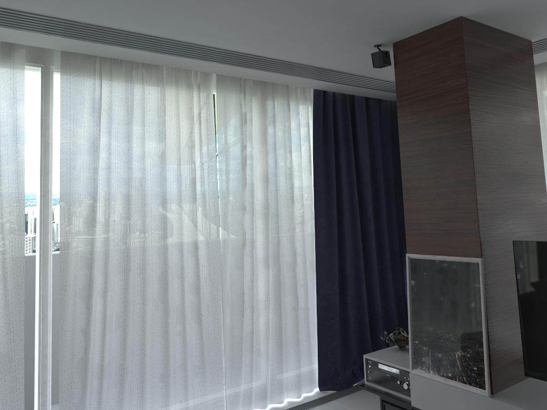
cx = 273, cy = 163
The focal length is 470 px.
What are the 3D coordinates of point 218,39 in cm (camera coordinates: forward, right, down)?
(287, -33, -75)

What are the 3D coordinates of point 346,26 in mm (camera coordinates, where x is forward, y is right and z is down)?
(2756, 429, -795)

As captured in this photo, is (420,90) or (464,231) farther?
(420,90)

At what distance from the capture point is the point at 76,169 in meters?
2.99

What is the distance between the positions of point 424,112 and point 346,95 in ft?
5.19

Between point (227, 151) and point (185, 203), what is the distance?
0.52 metres

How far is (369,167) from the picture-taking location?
444cm

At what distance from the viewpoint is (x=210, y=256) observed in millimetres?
3447

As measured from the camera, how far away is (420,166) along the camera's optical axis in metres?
2.86

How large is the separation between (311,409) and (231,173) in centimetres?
189

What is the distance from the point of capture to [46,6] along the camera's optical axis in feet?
7.65

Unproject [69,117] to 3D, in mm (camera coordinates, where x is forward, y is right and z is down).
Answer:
(2989, -1294, -287)

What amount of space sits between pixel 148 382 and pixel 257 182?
162 cm

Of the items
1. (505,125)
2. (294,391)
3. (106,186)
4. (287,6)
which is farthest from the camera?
(294,391)

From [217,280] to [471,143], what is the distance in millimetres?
1987

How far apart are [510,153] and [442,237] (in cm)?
66

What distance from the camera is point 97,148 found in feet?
9.88

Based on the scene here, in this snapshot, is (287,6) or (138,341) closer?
(287,6)

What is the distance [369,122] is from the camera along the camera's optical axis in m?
4.59

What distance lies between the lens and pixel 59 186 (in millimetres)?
3121

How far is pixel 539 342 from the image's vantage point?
95.1 inches

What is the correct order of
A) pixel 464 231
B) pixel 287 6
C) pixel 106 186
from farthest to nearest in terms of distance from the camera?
pixel 106 186, pixel 464 231, pixel 287 6

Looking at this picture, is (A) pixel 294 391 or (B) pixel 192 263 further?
(A) pixel 294 391
